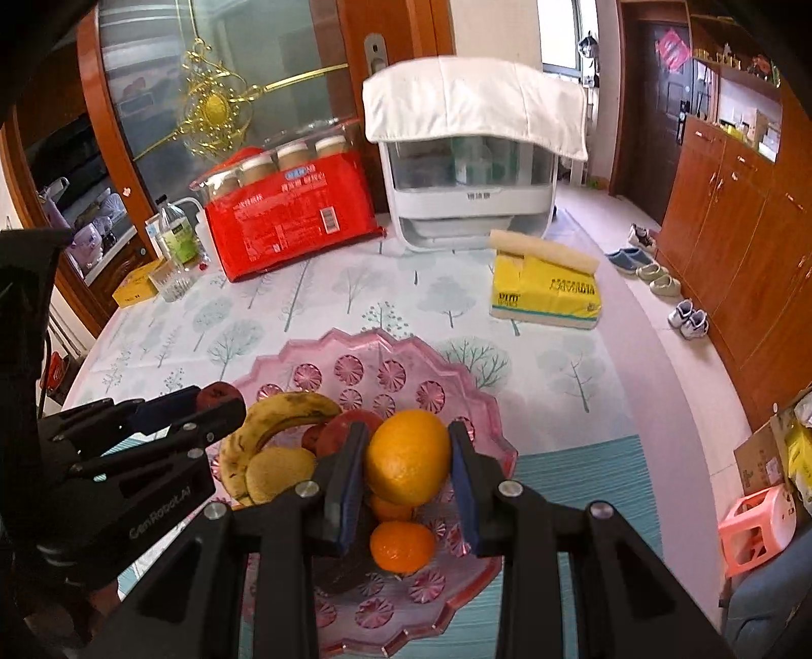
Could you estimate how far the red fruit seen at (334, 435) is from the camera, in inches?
8.9 in.
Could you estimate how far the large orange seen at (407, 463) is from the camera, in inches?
3.8 in.
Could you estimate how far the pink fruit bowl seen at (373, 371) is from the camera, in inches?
11.4 in.
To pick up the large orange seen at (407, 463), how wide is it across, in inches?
1.1 in.
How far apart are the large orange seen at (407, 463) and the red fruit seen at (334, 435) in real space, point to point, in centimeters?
14.5 cm.
